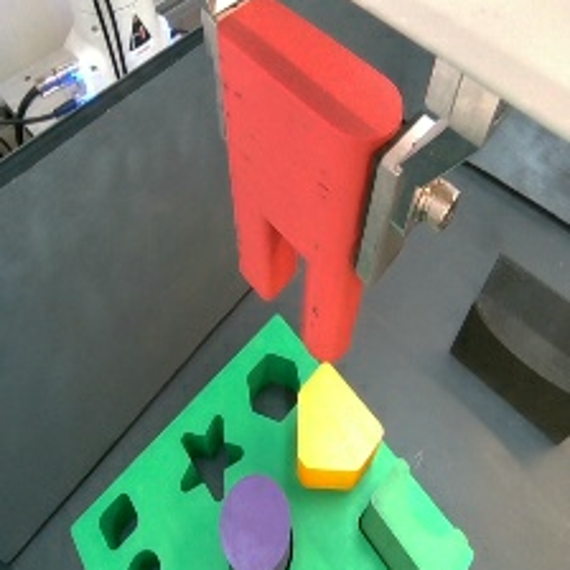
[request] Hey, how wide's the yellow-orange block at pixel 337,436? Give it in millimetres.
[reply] 62
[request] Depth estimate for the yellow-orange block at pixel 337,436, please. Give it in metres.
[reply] 0.301
